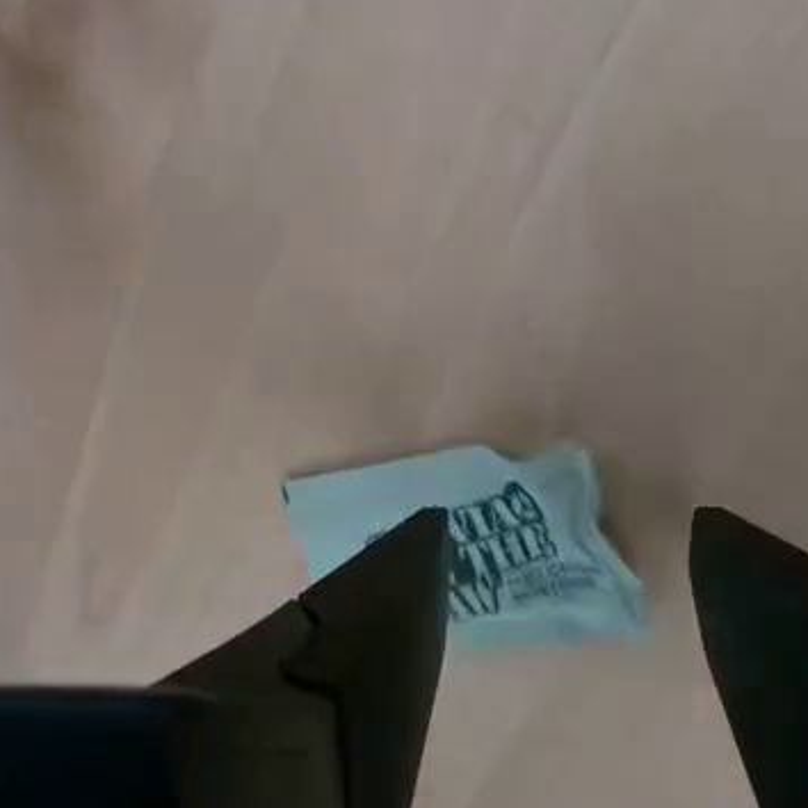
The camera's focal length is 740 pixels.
| in-plane offset from the gripper's centerline to the green-and-white sweetener packet (centimeters; count left and up as positive) | (+1, -1) |
| fingertip plane to the green-and-white sweetener packet (centimeters) | 1 |
